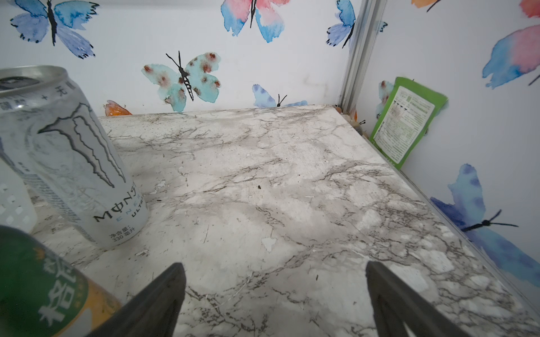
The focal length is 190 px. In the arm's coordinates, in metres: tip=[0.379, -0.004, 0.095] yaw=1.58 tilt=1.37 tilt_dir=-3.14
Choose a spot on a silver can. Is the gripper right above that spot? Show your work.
Silver can: at (57, 148)
Going straight down, the gripper lands at: (267, 329)
Offset right in the image ≈ -0.144 m
Offset up in the image ≈ 0.060 m
Image right, in the arm's axes = (cos(yaw), sin(yaw)) = (cos(1.58), sin(1.58)) = (-0.009, 1.000)
Image up, in the arm's axes = (-sin(yaw), cos(yaw)) = (-1.000, -0.009)
Move = offset right · image right + offset up · image up = -0.144 · (-0.009, 1.000) + 0.060 · (-1.000, -0.009) = (-0.059, -0.145) m
New position = tip + move = (0.379, -0.004) + (-0.059, -0.145) = (0.320, -0.149) m
Length of the move = √((-0.059)² + (-0.145)²) = 0.157 m
Lined up (within 0.02 m)? 0.157 ≥ 0.02, so no
